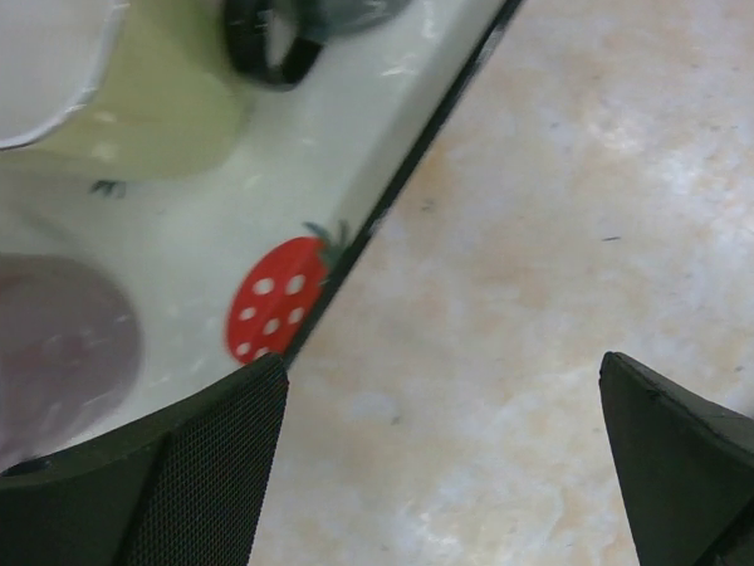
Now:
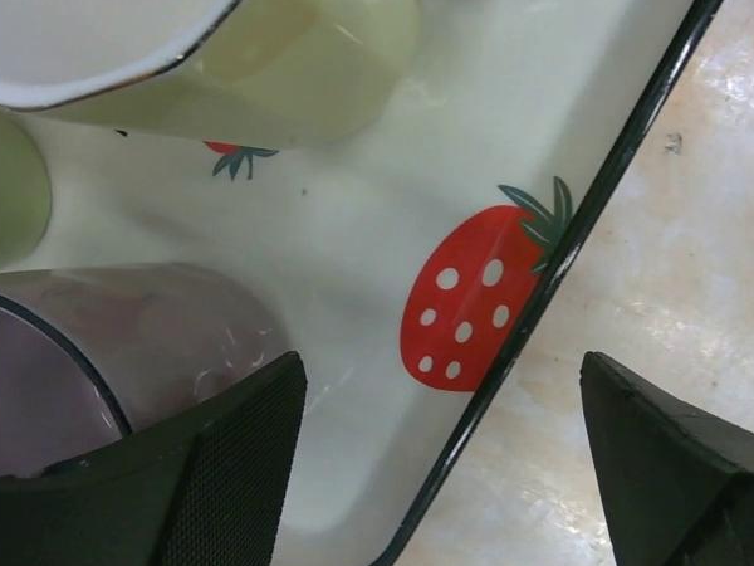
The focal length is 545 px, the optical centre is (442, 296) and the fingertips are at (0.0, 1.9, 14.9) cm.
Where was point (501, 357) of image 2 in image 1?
[292, 344]
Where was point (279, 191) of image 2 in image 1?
[141, 210]
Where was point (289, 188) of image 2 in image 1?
[149, 208]
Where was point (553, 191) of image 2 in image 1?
[340, 229]
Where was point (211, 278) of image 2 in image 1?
[85, 271]
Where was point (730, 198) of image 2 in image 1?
[464, 246]
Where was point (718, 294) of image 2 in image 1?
[453, 313]
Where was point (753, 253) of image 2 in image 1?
[478, 286]
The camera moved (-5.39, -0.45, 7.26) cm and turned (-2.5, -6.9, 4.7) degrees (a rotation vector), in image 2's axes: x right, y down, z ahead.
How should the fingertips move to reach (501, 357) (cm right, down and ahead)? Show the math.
In image 1: (292, 344)
Lens distortion: small
Corrected for the turn = (292, 344) rotated by (2.5, 6.9, -4.7) degrees = (364, 328)
Shift in x = 364 − 501 = -137 px
Pixels from centre = 364 − 442 = -78 px
Depth = (focal length × move right − pixels from centre × move ahead) / shift = (545 × (-5.39) − (-78) × 7.26) / (-137) = (-2937.55 − (-566.28)) / (-137) = -2371.27 / (-137) = 17.3 cm
Right of the camera = (x − centre x) × depth / focal length = (501 − 442) × 17.3 / 545 = 1.9 cm
Down from the camera = (y − centre y) × depth / focal length = (357 − 296) × 17.3 / 545 = 1.9 cm
From the fingertips = (right, down, depth) − fingertips = (1.9, 1.9, 17.3) − (0.0, 1.9, 14.9) = (1.9, 0.0, 2.4) cm
Between the fingers? no
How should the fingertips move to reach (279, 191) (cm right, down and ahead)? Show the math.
In image 1: (141, 210)
Lens distortion: small
Corrected for the turn = (141, 210) rotated by (2.5, 6.9, -4.7) degrees = (213, 212)
Shift in x = 213 − 279 = -66 px
Pixels from centre = 213 − 442 = -229 px
Depth = (focal length × move right − pixels from centre × move ahead) / shift = (545 × (-5.39) − (-229) × 7.26) / (-66) = (-2937.55 − (-1662.54)) / (-66) = -1275.01 / (-66) = 19.3 cm
Right of the camera = (x − centre x) × depth / focal length = (279 − 442) × 19.3 / 545 = -5.8 cm
Down from the camera = (y − centre y) × depth / focal length = (191 − 296) × 19.3 / 545 = -3.7 cm
From the fingertips = (right, down, depth) − fingertips = (-5.8, -3.7, 19.3) − (0.0, 1.9, 14.9) = (-5.8, -5.6, 4.4) cm
Between the fingers? no
